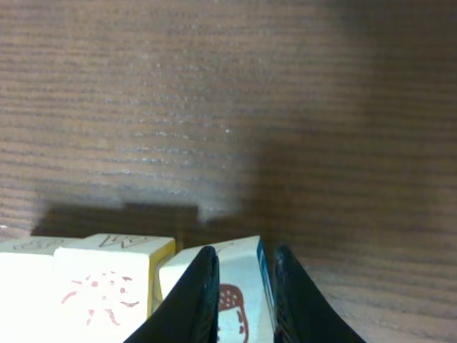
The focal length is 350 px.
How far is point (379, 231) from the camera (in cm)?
12.7
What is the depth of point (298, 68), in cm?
13.5
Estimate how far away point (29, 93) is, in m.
0.145
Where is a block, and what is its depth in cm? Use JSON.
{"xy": [6, 277], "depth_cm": 10.8}
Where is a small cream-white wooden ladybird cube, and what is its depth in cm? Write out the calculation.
Pixel: (109, 262)
Edge pixels: (58, 288), (157, 288)
Size in pixels = 157 - 58 = 99 px
Physical size ≈ 3.0 cm
Distance = focal length * physical size / size in pixels = 350 * 3.0 / 99 = 10.6 cm
